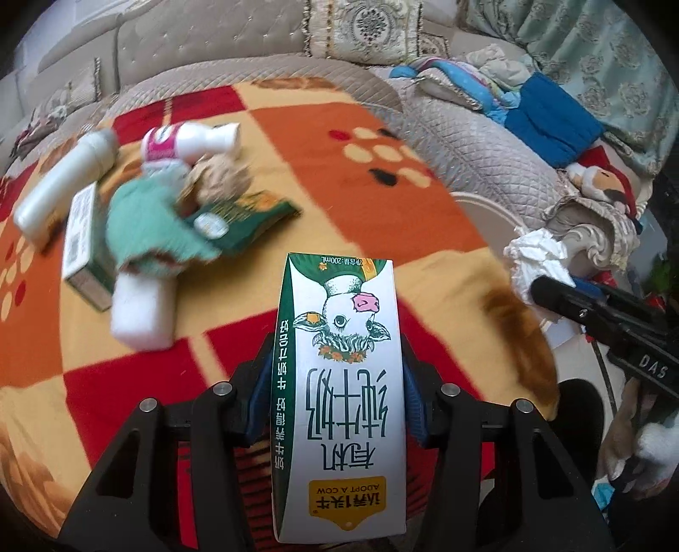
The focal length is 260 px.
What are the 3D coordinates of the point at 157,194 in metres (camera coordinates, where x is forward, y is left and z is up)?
(0.144, 0.125, 0.058)

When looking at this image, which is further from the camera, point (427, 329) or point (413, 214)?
point (413, 214)

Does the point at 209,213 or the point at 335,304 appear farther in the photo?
the point at 209,213

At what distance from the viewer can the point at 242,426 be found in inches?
2.58

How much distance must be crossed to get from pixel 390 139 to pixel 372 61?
51.23 inches

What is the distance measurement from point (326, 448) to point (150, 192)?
0.608 ft

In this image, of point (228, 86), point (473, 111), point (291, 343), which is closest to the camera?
point (291, 343)

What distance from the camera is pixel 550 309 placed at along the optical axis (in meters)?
0.114

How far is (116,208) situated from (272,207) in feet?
0.395

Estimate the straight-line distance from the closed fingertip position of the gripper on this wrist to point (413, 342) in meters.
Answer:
0.063

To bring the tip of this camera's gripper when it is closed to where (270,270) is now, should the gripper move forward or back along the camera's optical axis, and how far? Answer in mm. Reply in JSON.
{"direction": "forward", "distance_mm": 50}

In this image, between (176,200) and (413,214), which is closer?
(176,200)

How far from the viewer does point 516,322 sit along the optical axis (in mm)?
185

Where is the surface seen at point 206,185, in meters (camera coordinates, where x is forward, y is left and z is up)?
(0.171, 0.098, 0.069)

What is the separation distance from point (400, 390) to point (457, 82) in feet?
3.814

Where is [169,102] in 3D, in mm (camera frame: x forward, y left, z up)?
(345, 325, 342)

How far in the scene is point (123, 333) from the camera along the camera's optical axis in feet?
0.369

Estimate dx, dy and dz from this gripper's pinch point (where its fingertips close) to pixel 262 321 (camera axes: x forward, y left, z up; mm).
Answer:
(29, 46, 7)

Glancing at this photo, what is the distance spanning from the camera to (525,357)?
167mm

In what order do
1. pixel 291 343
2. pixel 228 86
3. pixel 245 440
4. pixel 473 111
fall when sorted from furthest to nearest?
1. pixel 473 111
2. pixel 228 86
3. pixel 291 343
4. pixel 245 440

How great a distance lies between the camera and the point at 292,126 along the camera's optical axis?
0.301 meters

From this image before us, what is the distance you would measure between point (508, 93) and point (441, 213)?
3.958ft

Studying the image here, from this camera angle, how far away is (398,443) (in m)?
0.078

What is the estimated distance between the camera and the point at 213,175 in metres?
0.174

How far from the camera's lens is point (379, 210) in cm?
22.9

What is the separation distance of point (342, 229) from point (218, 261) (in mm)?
100

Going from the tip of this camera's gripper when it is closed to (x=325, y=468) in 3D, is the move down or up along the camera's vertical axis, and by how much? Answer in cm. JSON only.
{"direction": "down", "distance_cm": 3.0}
